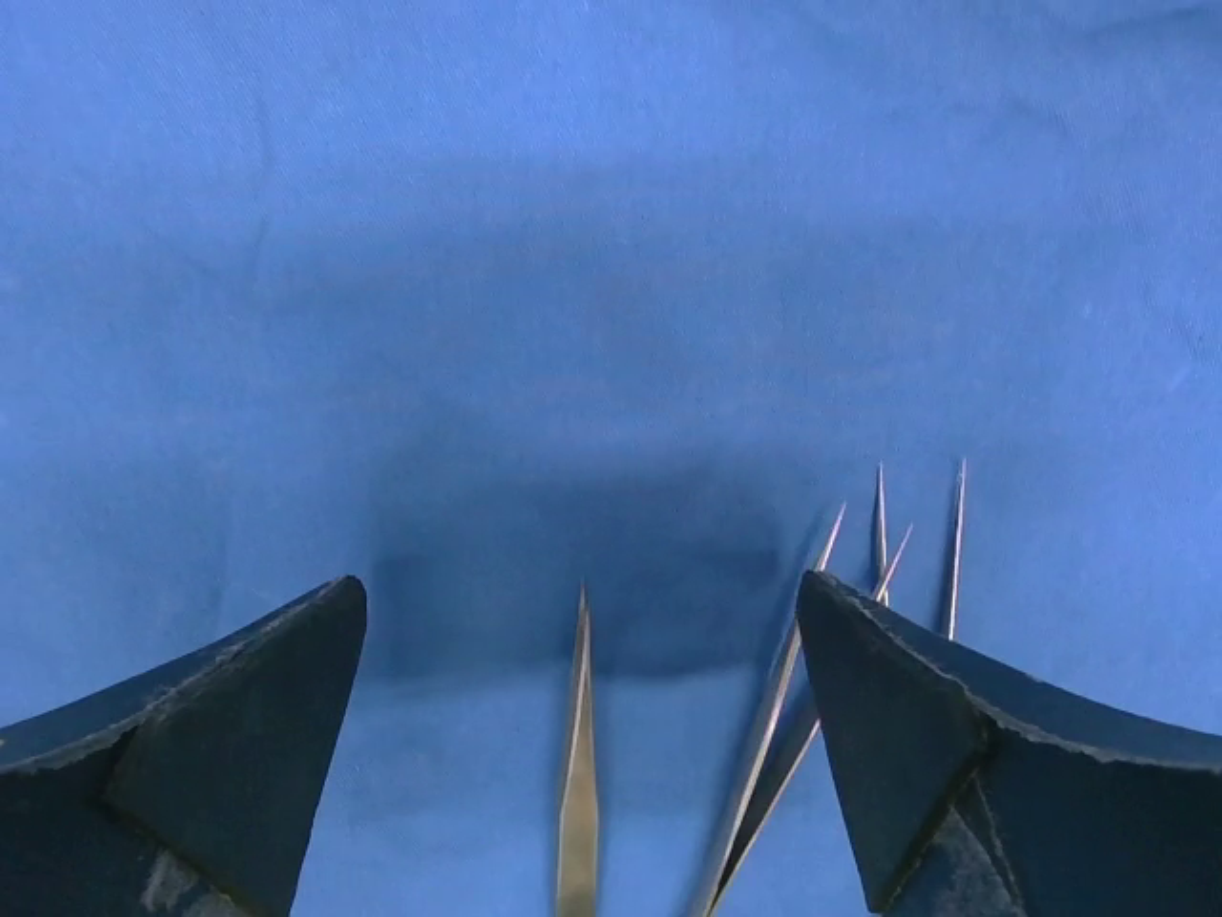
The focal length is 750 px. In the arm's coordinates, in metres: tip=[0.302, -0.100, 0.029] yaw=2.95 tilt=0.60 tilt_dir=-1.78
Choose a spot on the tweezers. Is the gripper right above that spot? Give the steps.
Tweezers: pixel (770, 763)
Going straight down, the gripper lands at: (583, 564)
Gap right in the image ≈ 0.044 m
Gap up in the image ≈ -0.052 m
Image right, in the arm's axes = (cos(yaw), sin(yaw)) = (cos(2.95), sin(2.95)) = (-0.982, 0.190)
Image up, in the arm's axes = (-sin(yaw), cos(yaw)) = (-0.190, -0.982)
Move = gap right × image right + gap up × image up = 0.044 × (-0.982, 0.190) + (-0.052) × (-0.190, -0.982) = (-0.033, 0.059) m
Target = tip + move = (0.302, -0.100) + (-0.033, 0.059) = (0.269, -0.041) m
Distance to move = √((-0.033)² + 0.059²) = 0.068 m
Lined up (within 0.02 m)? 0.068 ≥ 0.02, so no
